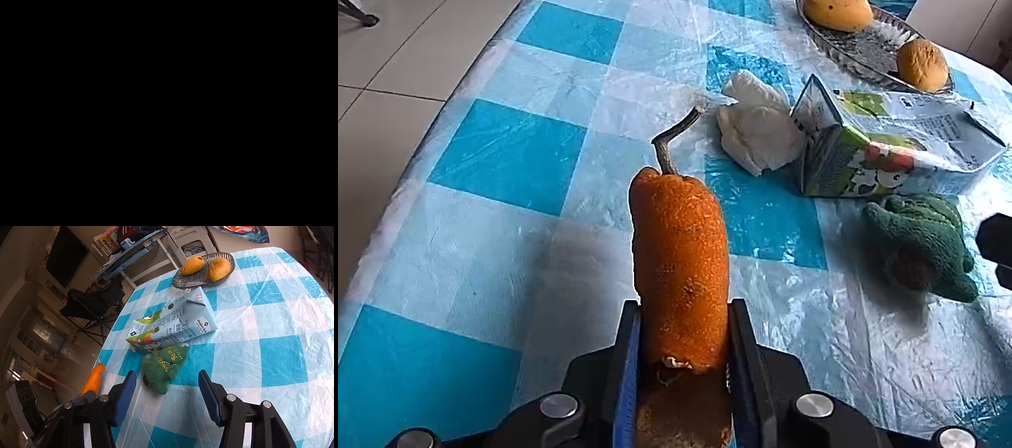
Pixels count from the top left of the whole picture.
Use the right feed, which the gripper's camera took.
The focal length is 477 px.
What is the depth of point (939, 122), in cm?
23.6
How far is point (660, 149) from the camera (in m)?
0.161
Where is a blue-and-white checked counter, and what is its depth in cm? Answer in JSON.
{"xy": [521, 156], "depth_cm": 18.9}
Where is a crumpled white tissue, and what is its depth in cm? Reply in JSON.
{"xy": [754, 125], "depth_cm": 22.0}
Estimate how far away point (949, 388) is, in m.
0.161
